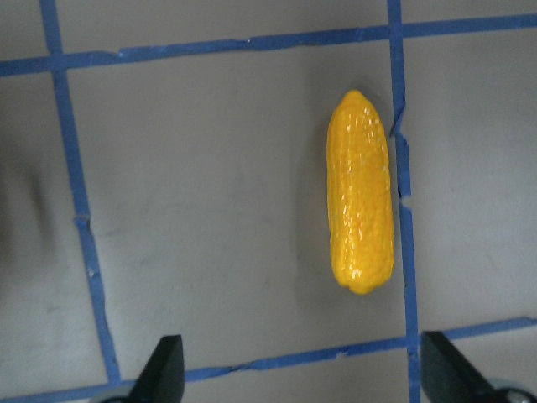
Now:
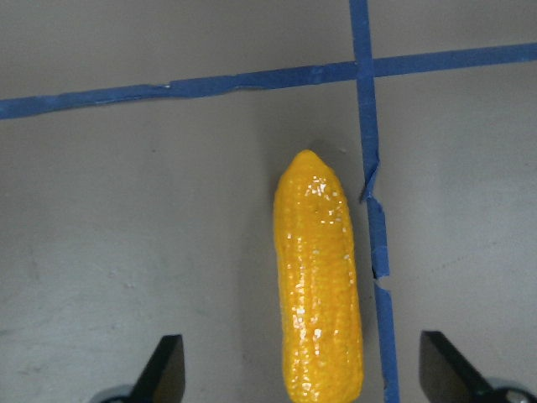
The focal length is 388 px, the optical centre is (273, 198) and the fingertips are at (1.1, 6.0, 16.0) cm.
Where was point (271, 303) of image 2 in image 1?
[319, 215]
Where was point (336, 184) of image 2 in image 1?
[377, 114]
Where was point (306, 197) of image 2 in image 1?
[355, 123]
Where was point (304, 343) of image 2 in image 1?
[351, 234]
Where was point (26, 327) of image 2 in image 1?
[134, 228]
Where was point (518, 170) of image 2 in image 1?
[510, 115]
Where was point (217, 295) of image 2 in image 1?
[280, 208]
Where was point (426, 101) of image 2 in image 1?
[442, 58]
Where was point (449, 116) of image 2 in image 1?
[459, 71]
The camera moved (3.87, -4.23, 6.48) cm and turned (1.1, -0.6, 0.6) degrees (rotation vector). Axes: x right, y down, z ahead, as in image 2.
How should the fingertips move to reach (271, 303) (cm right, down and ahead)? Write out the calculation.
In image 1: (319, 215)
Lens distortion: small
Without the rotation = (319, 215) rotated by (-1.1, 0.6, -0.6) degrees = (323, 222)
Shift in y = 222 - 303 = -81 px
Pixels from centre = 222 - 198 = 24 px
Depth = (focal length * move down - pixels from centre * move ahead) / shift = (388 * (-4.23) - 24 * 6.48) / (-81) = (-1641.24 - 155.52) / (-81) = -1796.76 / (-81) = 22.2 cm
Right of the camera = (x - centre x) * depth / focal length = (271 - 273) * 22.2 / 388 = -0.1 cm
Down from the camera = (y - centre y) * depth / focal length = (303 - 198) * 22.2 / 388 = 6.0 cm
Offset = (right, down, depth) - fingertips = (-0.1, 6.0, 22.2) - (1.1, 6.0, 16.0) = (-1.2, 0.0, 6.2) cm
Between the fingers? no
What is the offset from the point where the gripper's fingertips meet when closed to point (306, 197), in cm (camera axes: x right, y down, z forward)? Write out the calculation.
In image 1: (355, 123)
Lens distortion: small
Without the rotation = (355, 123) rotated by (-1.1, 0.6, -0.6) degrees = (358, 130)
Shift in y = 130 - 197 = -67 px
Pixels from centre = 130 - 198 = -68 px
Depth = (focal length * move down - pixels from centre * move ahead) / shift = (388 * (-4.23) - (-68) * 6.48) / (-67) = (-1641.24 - (-440.64)) / (-67) = -1200.6 / (-67) = 17.9 cm
Right of the camera = (x - centre x) * depth / focal length = (306 - 273) * 17.9 / 388 = 1.5 cm
Down from the camera = (y - centre y) * depth / focal length = (197 - 198) * 17.9 / 388 = 0.0 cm
Offset = (right, down, depth) - fingertips = (1.5, 0.0, 17.9) - (1.1, 6.0, 16.0) = (0.4, -6.0, 1.9) cm
Between the fingers? no
